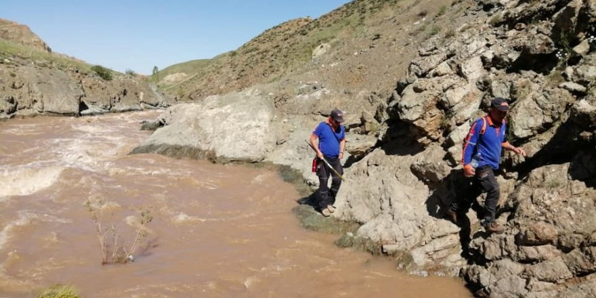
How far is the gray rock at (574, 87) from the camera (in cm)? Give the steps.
Edge pixels: (560, 83), (586, 91)
Actual size ≈ 36.2 cm
Size in pixels = √((586 - 560)² + (91 - 83)²) = 27 px
Focal length ≈ 410 px
Depth = focal length · actual size / size in pixels = 410 · 36.2 / 27 = 549.7 cm
